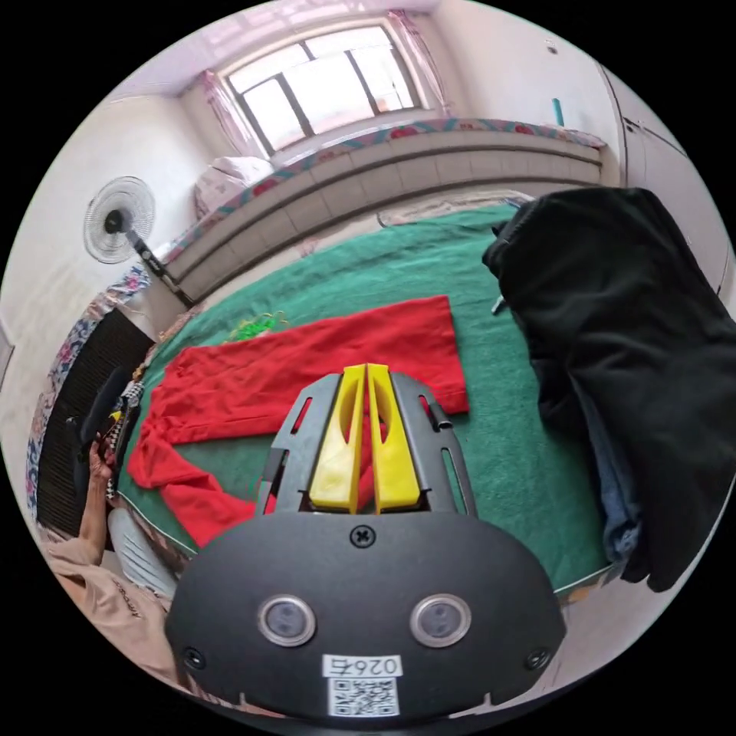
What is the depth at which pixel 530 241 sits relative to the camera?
0.23 meters

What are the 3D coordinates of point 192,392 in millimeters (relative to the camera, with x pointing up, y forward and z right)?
(-63, 603, -617)

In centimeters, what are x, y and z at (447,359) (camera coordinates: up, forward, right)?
(2.7, 37.2, 14.1)

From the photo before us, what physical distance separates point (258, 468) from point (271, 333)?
0.41 meters

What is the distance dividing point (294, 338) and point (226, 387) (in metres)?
0.27

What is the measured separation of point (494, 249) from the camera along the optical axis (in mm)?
275

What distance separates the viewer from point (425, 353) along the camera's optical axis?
38.6 centimetres

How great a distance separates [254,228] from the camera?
4.946 feet

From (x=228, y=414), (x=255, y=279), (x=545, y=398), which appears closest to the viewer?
(x=545, y=398)

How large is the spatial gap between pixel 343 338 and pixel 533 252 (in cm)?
38.8

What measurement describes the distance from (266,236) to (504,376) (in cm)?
214.1

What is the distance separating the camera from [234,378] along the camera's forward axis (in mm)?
568

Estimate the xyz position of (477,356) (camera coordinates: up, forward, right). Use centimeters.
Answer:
(3.3, 36.7, 20.0)

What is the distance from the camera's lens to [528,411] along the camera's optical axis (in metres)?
0.28

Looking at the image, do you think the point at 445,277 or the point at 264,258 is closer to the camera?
the point at 445,277

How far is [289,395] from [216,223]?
2063mm

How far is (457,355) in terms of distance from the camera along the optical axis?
1.217 feet

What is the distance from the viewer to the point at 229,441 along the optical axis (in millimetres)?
453

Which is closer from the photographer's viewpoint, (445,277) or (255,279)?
(445,277)

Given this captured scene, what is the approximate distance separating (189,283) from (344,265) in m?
2.23

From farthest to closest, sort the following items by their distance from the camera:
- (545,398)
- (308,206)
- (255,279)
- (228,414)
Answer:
(308,206) > (255,279) > (228,414) > (545,398)

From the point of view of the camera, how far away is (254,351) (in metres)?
0.59

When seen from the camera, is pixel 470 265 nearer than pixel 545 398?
No
